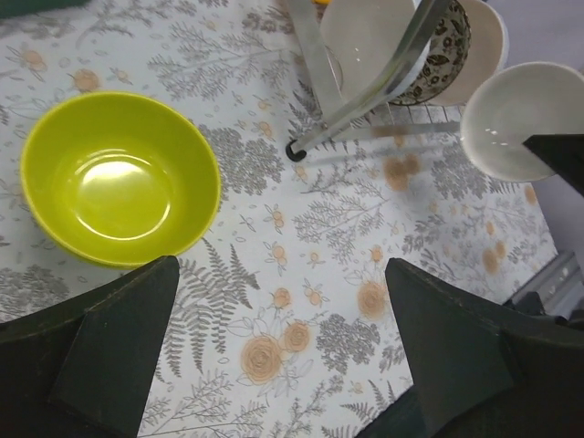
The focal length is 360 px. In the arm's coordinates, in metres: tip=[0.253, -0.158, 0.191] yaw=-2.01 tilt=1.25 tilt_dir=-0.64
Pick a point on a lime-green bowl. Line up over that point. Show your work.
Lime-green bowl: at (120, 177)
Spot straight below the gripper: (173, 299)
Gap right in the image: about -0.056 m
Gap up in the image: about 0.079 m
Image right, in the arm's axes = (cos(yaw), sin(yaw)) = (cos(-2.01), sin(-2.01)) = (-0.425, -0.905)
Image up, in the arm's axes = (-sin(yaw), cos(yaw)) = (0.905, -0.425)
Move = gap right * image right + gap up * image up = -0.056 * (-0.425, -0.905) + 0.079 * (0.905, -0.425) = (0.095, 0.017) m
Goal = tip + move = (0.253, -0.158) + (0.095, 0.017) = (0.348, -0.141) m
Distance to move = sqrt(0.095^2 + 0.017^2) = 0.097 m
Lined up already (within 0.02 m)? 0.097 >= 0.02, so no
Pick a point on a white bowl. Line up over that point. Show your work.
White bowl: at (534, 98)
Spot straight below the gripper: (173, 299)
Gap right in the image: about 0.301 m
Gap up in the image: about 0.206 m
Image right, in the arm's axes = (cos(yaw), sin(yaw)) = (cos(-2.01), sin(-2.01)) = (-0.425, -0.905)
Image up, in the arm's axes = (-sin(yaw), cos(yaw)) = (0.905, -0.425)
Move = gap right * image right + gap up * image up = 0.301 * (-0.425, -0.905) + 0.206 * (0.905, -0.425) = (0.059, -0.360) m
Goal = tip + move = (0.253, -0.158) + (0.059, -0.360) = (0.312, -0.518) m
Distance to move = sqrt(0.059^2 + (-0.360)^2) = 0.365 m
Lined up already (within 0.02 m)? 0.365 >= 0.02, so no
